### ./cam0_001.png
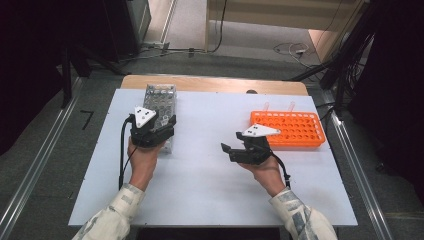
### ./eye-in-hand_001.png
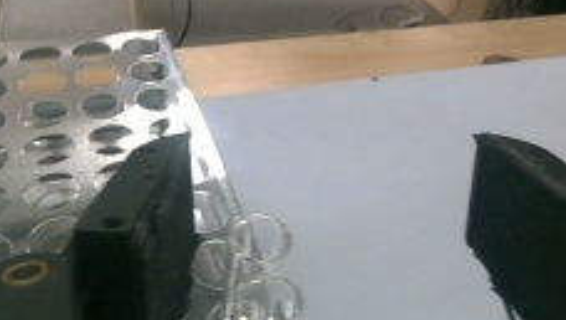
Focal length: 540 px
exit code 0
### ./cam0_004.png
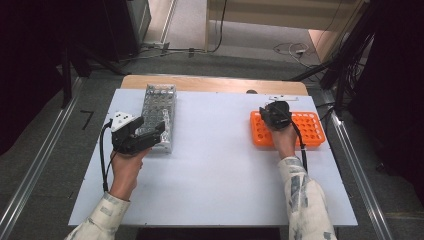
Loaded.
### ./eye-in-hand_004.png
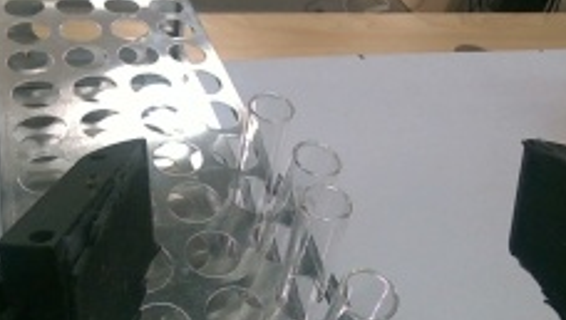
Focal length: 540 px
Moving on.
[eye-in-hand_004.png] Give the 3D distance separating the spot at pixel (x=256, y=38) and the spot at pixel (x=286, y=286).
Best guess: 32.5 centimetres.
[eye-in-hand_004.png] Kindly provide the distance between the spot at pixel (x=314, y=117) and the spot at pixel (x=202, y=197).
Around 18.2 centimetres.
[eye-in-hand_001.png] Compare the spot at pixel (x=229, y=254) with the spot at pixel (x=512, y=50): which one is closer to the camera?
That's the spot at pixel (x=229, y=254).
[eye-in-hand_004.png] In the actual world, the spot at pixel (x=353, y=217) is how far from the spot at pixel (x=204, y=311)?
Approximately 15.9 centimetres.
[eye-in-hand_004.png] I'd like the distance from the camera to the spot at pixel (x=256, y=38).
About 46.6 centimetres from the camera.
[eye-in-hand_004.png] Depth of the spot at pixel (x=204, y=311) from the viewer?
Depth: 16.3 centimetres.
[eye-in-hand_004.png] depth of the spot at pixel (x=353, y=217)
I'd estimate 30.8 centimetres.
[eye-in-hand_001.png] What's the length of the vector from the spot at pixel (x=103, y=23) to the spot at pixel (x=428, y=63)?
My estimate is 156.7 centimetres.
